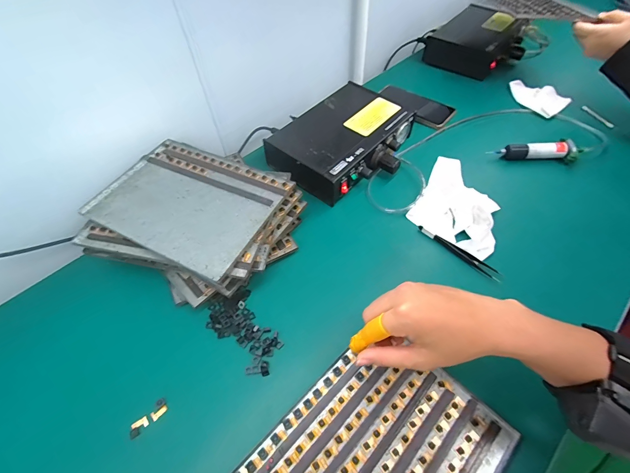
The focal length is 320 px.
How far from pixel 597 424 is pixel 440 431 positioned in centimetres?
13.7

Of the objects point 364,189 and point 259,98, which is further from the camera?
point 259,98

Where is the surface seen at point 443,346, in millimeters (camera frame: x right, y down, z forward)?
(105, 90, 257)

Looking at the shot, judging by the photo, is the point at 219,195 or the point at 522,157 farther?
the point at 522,157

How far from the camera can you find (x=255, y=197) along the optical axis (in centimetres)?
44.8

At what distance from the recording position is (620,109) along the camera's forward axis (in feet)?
1.923

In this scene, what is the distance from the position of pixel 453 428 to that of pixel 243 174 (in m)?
0.411

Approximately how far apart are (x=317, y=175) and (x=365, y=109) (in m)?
0.181

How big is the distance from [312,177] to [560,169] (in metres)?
0.431

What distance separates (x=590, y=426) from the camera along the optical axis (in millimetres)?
234

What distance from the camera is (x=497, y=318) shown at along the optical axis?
0.258m

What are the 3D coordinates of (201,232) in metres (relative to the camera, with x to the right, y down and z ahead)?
(-0.150, -0.005, 0.418)

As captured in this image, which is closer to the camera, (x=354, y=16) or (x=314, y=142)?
(x=314, y=142)

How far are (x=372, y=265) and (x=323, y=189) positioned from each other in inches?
5.55

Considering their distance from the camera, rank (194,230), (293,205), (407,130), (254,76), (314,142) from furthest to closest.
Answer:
(254,76) → (407,130) → (314,142) → (293,205) → (194,230)

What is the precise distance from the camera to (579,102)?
64.2 cm

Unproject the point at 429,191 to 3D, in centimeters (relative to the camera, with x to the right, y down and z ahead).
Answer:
(18.2, -7.3, 50.4)

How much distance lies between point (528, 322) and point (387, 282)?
0.755 feet

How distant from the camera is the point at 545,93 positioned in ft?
2.267

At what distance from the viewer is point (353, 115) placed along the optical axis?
55.9 cm

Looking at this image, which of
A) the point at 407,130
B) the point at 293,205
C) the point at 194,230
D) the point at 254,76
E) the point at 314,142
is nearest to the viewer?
the point at 194,230

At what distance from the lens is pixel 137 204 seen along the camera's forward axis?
0.454m

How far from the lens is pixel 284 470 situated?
1.021 feet
